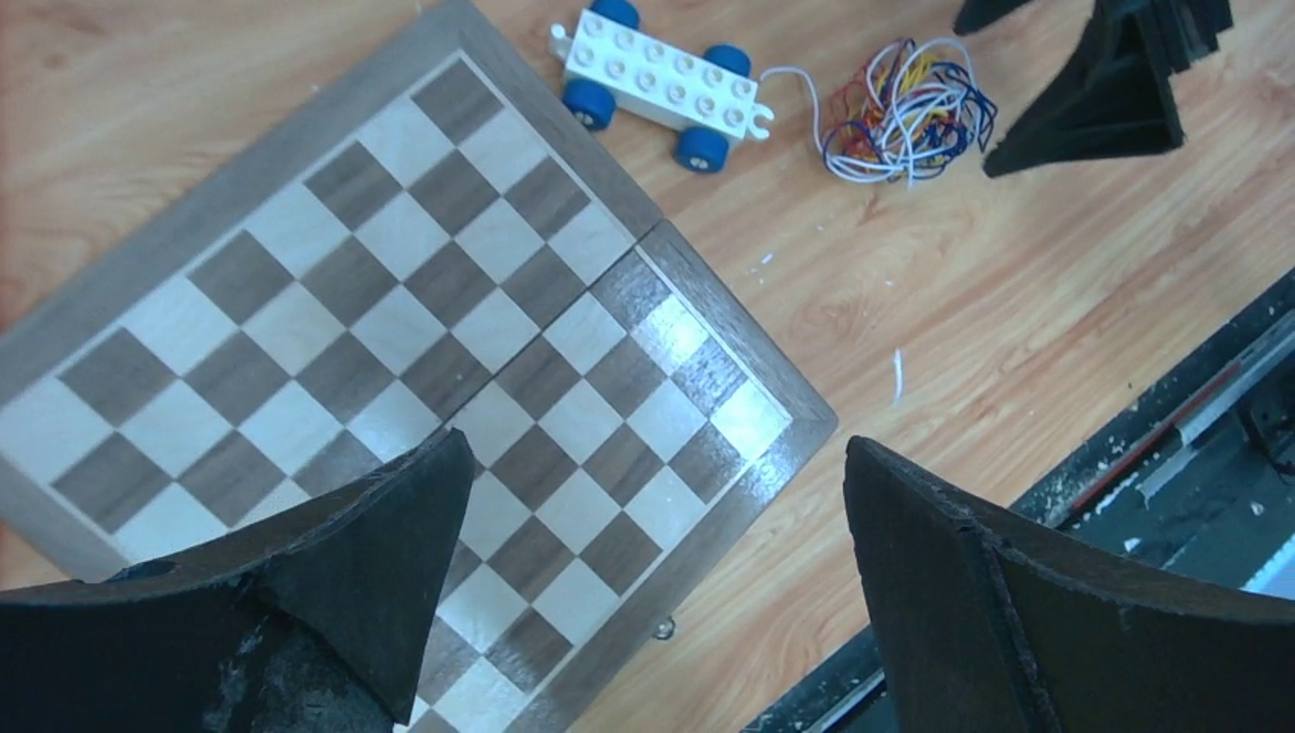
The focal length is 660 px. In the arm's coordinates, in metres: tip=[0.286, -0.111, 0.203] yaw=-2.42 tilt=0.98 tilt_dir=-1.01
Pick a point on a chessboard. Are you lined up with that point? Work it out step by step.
Chessboard: pixel (420, 275)
Going straight down, the gripper lands at: (572, 433)
Error right in the image ~ -0.071 m
Error up in the image ~ 0.071 m
Image right, in the arm's axes = (cos(yaw), sin(yaw)) = (cos(-2.42), sin(-2.42)) = (-0.751, -0.661)
Image up, in the arm's axes = (-sin(yaw), cos(yaw)) = (0.661, -0.751)
Move = error right * image right + error up * image up = -0.071 * (-0.751, -0.661) + 0.071 * (0.661, -0.751) = (0.100, -0.006) m
Goal = tip + move = (0.286, -0.111) + (0.100, -0.006) = (0.386, -0.117) m
Length of the move = sqrt(0.100**2 + (-0.006)**2) = 0.100 m
Lined up (within 0.02 m)? 0.100 >= 0.02, so no
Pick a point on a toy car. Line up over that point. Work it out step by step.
Toy car: pixel (626, 72)
Going straight down, the gripper lands at: (572, 433)
Error right in the image ~ 0.022 m
Error up in the image ~ 0.176 m
Image right, in the arm's axes = (cos(yaw), sin(yaw)) = (cos(-2.42), sin(-2.42)) = (-0.751, -0.661)
Image up, in the arm's axes = (-sin(yaw), cos(yaw)) = (0.661, -0.751)
Move = error right * image right + error up * image up = 0.022 * (-0.751, -0.661) + 0.176 * (0.661, -0.751) = (0.100, -0.147) m
Goal = tip + move = (0.286, -0.111) + (0.100, -0.147) = (0.386, -0.258) m
Length of the move = sqrt(0.100**2 + (-0.147)**2) = 0.178 m
Lined up to begin with (within 0.02 m)? 0.178 >= 0.02, so no
